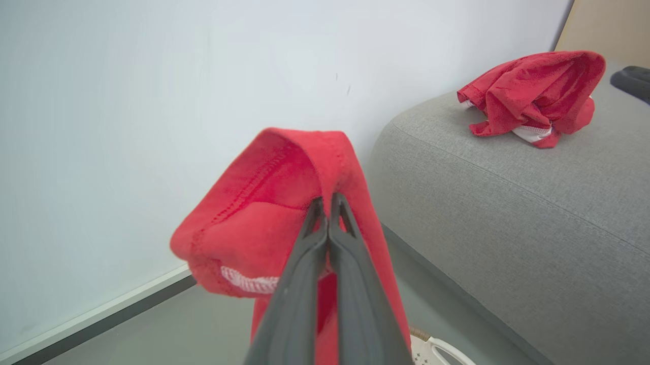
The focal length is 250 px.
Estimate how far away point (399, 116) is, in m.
0.496
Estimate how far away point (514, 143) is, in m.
0.366
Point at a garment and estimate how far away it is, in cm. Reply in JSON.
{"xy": [531, 93], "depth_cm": 31.8}
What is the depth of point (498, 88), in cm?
34.1
